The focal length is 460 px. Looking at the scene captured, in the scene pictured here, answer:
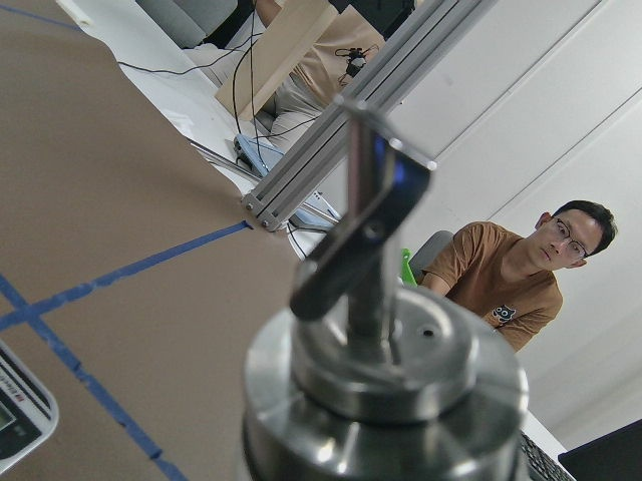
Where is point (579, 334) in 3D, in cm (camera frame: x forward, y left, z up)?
(240.2, -133.2, -49.5)

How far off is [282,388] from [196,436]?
0.221 meters

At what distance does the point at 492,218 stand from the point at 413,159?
246.2 cm

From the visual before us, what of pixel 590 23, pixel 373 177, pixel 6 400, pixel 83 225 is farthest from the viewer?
pixel 590 23

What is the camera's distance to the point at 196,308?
436 mm

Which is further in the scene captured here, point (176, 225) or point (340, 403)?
point (176, 225)

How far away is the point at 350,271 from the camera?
13.7cm

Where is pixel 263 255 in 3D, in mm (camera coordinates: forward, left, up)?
(609, 77, -21)

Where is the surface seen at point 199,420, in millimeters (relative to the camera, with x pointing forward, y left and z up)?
(348, 92, -136)

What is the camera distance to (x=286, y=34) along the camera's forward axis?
1238 mm

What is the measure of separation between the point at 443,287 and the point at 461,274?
0.316ft

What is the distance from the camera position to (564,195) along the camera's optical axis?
2.319m

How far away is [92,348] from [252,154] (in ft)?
2.681

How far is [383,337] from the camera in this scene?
0.486 feet

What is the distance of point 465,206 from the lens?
2.461m

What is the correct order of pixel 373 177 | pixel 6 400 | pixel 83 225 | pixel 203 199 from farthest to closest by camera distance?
pixel 203 199 → pixel 83 225 → pixel 6 400 → pixel 373 177

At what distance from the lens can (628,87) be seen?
2178mm

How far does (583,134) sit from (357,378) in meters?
2.530

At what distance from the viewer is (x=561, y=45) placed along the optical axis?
2.211 metres

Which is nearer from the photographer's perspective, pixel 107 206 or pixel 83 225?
pixel 83 225

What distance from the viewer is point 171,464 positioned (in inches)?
12.02

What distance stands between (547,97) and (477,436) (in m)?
2.496

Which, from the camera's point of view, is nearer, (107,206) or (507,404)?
(507,404)
